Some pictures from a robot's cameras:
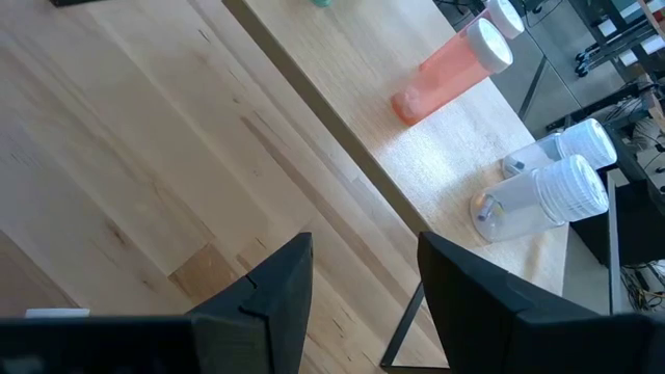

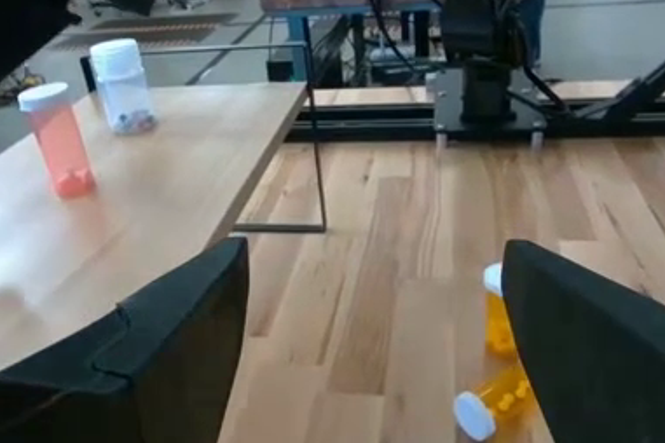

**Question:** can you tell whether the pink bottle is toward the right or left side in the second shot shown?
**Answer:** left

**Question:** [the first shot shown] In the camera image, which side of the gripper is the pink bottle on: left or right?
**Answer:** right

